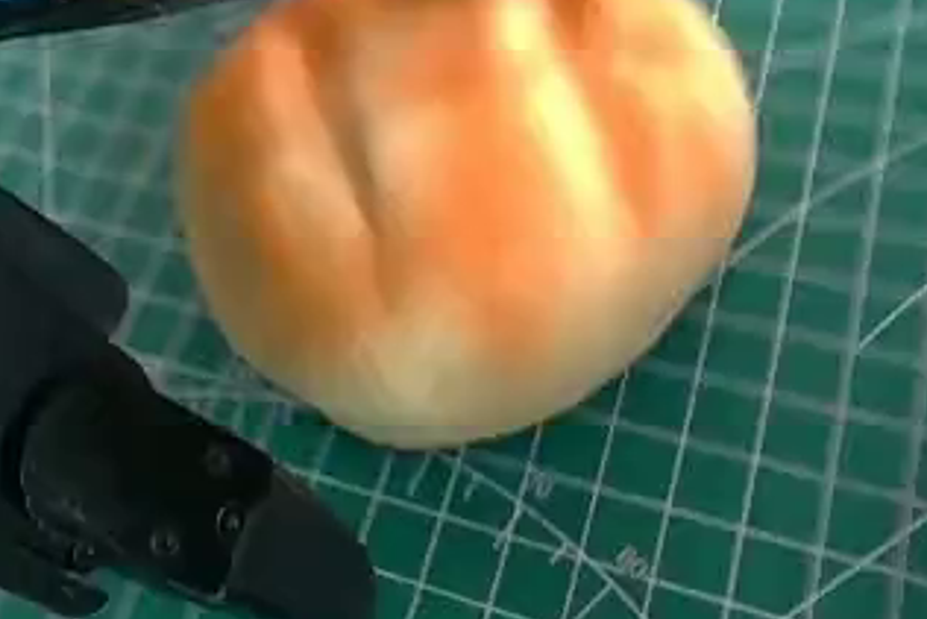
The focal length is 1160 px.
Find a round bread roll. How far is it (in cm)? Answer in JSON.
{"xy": [456, 189], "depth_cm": 13.5}
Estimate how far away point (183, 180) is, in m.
0.15
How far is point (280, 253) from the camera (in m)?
0.14
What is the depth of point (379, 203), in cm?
13.5
